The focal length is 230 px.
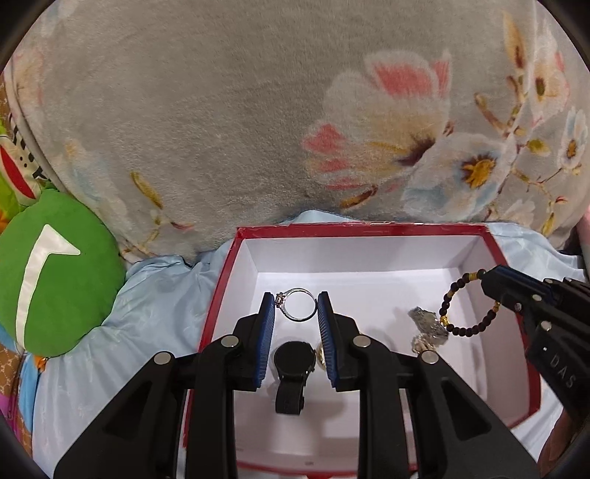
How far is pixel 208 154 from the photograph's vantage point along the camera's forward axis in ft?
0.774

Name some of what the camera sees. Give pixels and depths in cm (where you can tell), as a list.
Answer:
- silver ring [298, 305]
- red box [225, 280]: 22.6 cm

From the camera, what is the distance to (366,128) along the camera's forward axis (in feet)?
0.704

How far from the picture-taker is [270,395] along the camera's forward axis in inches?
8.06

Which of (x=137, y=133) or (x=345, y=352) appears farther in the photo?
(x=137, y=133)

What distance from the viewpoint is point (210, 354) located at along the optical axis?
67 mm

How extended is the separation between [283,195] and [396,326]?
0.222 metres

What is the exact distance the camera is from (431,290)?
0.881 ft

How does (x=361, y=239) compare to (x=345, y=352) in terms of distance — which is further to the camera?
(x=361, y=239)

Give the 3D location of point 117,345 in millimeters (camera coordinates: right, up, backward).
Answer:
(-278, -167, -244)

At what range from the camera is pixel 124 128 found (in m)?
0.188

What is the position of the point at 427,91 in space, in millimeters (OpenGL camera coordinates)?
(140, 156, -172)

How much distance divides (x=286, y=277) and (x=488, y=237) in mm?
285

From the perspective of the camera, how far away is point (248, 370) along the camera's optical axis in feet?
0.216

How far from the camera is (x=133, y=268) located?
1.194 ft

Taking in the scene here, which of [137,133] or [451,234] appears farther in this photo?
[451,234]

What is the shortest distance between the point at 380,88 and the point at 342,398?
12.64 inches

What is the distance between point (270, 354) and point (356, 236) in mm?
171
